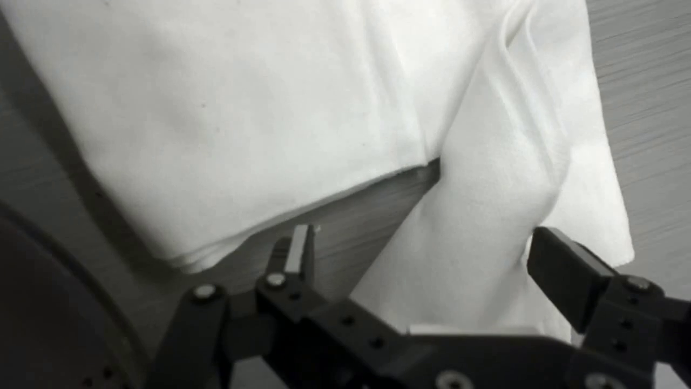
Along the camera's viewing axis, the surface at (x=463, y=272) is 16.5cm out.
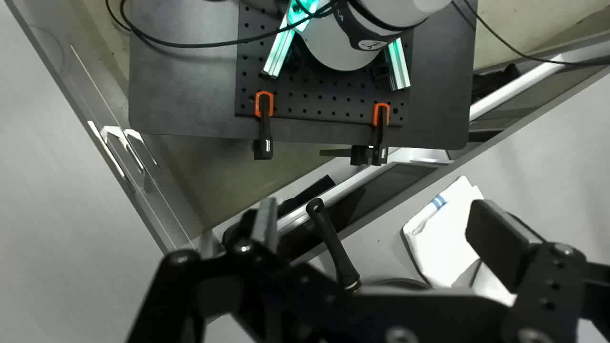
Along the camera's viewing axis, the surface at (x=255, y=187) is 157.6cm out.
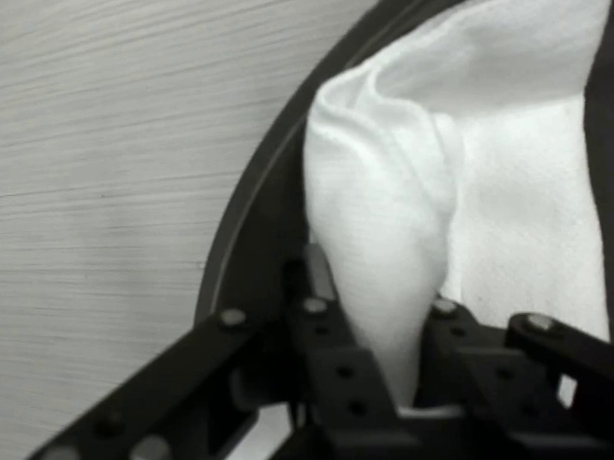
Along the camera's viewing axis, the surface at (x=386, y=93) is 14.3cm out.
